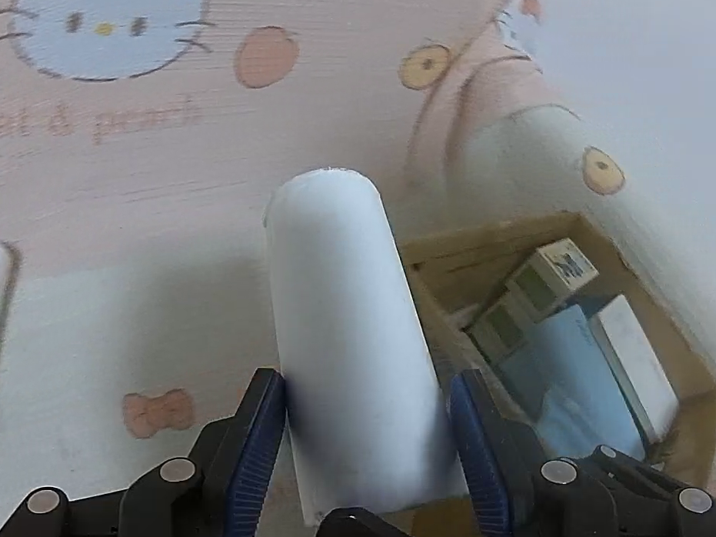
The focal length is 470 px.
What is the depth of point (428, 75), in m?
0.575
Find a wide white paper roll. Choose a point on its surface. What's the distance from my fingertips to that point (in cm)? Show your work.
Where the fingertips would meet: pixel (376, 382), depth ≈ 13.1 cm
Wide white paper roll: pixel (369, 427), depth ≈ 10.5 cm
Forward = object depth − fingertip depth = 10.5 − 13.1 = -2.6 cm
Right of the fingertips ≈ -0.2 cm
Down from the fingertips ≈ 0.4 cm
Straight-line distance = √(forward² + right² + down²) = √((-2.6)² + (-0.2)² + 0.4²) = 2.6 cm
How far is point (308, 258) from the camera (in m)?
0.134
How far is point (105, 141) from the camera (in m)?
0.367
